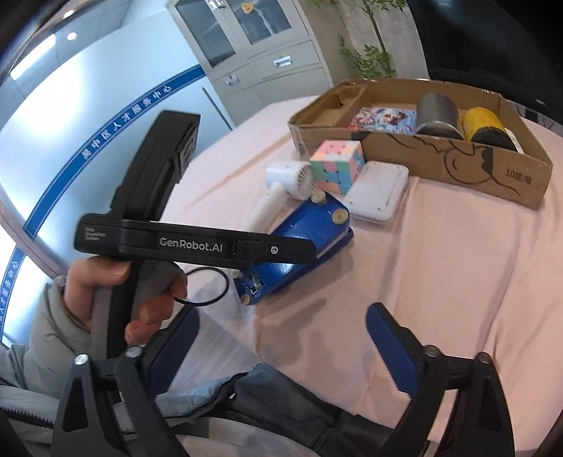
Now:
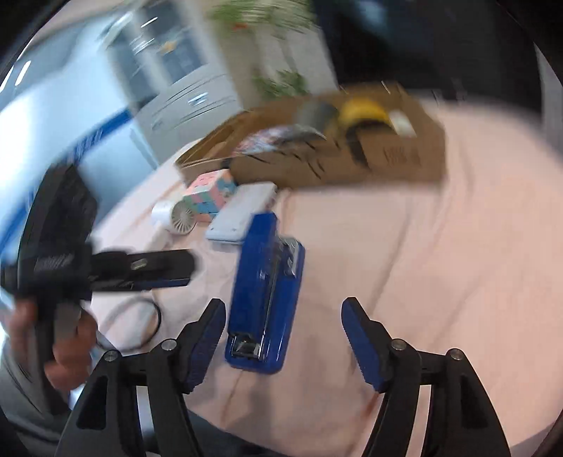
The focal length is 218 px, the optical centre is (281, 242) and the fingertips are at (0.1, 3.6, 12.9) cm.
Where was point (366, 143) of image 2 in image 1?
[496, 153]
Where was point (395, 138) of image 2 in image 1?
[518, 156]
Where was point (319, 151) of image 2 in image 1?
[456, 149]
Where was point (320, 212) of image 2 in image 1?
[449, 208]
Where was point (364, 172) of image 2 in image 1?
[487, 178]
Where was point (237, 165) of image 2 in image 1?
[371, 140]
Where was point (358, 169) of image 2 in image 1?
[483, 174]
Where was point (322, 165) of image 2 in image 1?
[454, 162]
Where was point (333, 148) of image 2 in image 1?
[469, 149]
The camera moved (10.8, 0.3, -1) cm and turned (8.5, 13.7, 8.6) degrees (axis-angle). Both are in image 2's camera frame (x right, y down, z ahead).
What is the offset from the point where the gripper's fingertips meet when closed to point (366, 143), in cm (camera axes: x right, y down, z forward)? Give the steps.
Same point in image 1: (496, 153)
Lens distortion: too large to triangulate
Depth by eye ≈ 25.3 cm
Right of the camera ≈ 11.4 cm
Down from the camera ≈ -13.1 cm
Offset = (right, down, depth) - fingertips = (11.4, -13.1, 25.3) - (0.1, 3.6, 12.9) = (11.3, -16.7, 12.4) cm
Between the fingers? no
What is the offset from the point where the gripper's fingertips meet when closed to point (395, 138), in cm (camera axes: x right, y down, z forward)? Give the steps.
Same point in image 1: (518, 156)
Lens distortion: too large to triangulate
Depth by eye ≈ 23.5 cm
Right of the camera ≈ 15.1 cm
Down from the camera ≈ -13.7 cm
Offset = (right, down, depth) - fingertips = (15.1, -13.7, 23.5) - (0.1, 3.6, 12.9) = (15.0, -17.3, 10.6) cm
Between the fingers? no
